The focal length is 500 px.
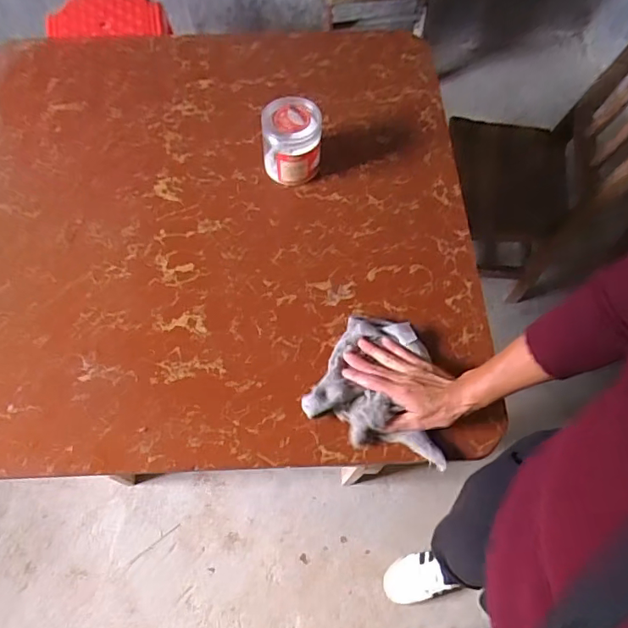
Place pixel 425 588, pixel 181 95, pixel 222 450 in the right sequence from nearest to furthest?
pixel 222 450 → pixel 181 95 → pixel 425 588

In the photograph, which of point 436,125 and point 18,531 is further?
point 18,531

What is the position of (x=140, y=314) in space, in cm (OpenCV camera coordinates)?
(-24.2, 0.3, 69.2)

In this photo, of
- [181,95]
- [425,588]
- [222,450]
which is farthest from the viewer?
[425,588]

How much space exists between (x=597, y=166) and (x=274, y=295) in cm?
85.7

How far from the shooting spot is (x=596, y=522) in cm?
24.5

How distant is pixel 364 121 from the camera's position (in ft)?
2.881

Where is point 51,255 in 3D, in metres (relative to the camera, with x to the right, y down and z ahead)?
(-0.386, -0.082, 0.737)

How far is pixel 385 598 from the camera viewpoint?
104.5cm

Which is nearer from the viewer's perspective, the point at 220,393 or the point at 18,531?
the point at 220,393

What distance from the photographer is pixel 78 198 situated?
787 millimetres

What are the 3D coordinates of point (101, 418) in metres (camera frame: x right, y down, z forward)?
(-0.270, 0.133, 0.612)

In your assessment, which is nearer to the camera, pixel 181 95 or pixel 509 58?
pixel 181 95

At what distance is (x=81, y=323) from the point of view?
0.680 m

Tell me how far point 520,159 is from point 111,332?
3.383 ft

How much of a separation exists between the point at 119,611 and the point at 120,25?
131.8 cm

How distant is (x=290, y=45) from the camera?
0.937 m

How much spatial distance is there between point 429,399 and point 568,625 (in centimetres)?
34.7

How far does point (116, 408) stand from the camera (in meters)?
0.618

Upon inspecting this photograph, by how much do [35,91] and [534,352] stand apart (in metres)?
0.904

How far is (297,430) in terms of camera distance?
61.6 cm

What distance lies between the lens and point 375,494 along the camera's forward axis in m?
1.161

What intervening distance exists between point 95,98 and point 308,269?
0.491m
